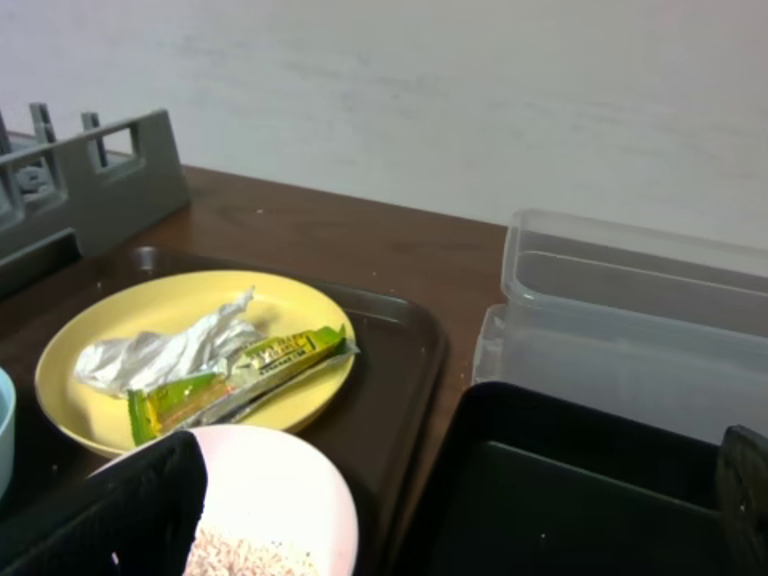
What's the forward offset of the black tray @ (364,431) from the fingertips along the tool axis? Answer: Close to 178 mm.
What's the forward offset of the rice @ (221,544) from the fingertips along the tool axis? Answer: Close to 89 mm.
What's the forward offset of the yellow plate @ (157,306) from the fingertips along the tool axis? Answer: Close to 259 mm.
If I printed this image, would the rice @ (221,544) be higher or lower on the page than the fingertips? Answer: In the image, the rice @ (221,544) appears lower than the fingertips.
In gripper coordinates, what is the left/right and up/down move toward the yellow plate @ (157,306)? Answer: Move the gripper 212 mm left and 97 mm down.
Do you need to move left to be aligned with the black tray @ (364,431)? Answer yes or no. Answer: Yes.
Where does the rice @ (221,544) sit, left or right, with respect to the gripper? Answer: The rice @ (221,544)? left.
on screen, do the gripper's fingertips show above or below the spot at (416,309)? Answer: In the 2D image, the gripper's fingertips are below the spot at (416,309).
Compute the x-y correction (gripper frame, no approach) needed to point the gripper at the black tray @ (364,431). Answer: To line the gripper up with the black tray @ (364,431) in its own frame, it should move 53 mm left and 140 mm down.
